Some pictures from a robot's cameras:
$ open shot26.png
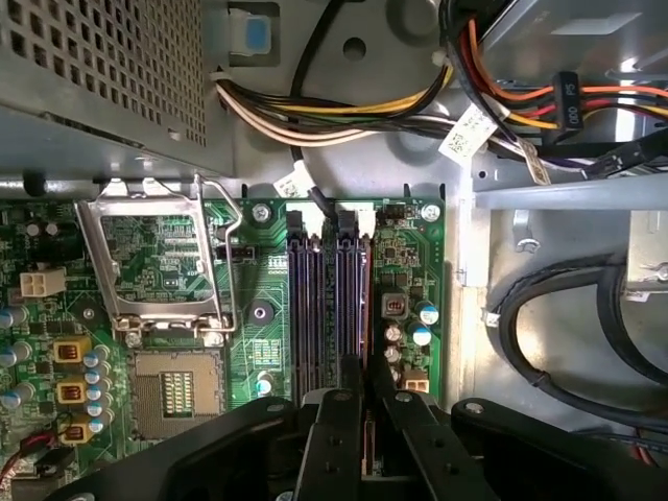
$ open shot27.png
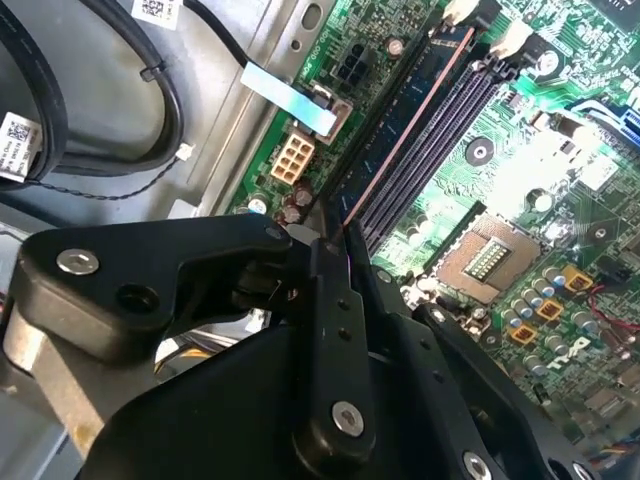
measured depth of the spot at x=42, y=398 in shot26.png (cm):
18.3
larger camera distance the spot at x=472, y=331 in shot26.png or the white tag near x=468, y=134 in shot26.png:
spot at x=472, y=331 in shot26.png
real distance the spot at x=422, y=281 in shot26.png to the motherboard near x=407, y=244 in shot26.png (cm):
1.7
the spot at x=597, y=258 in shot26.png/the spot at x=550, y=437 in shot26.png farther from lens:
spot at x=597, y=258 in shot26.png
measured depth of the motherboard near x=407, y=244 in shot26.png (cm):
17.9
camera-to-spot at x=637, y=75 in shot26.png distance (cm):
16.0
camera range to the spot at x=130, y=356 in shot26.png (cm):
17.9
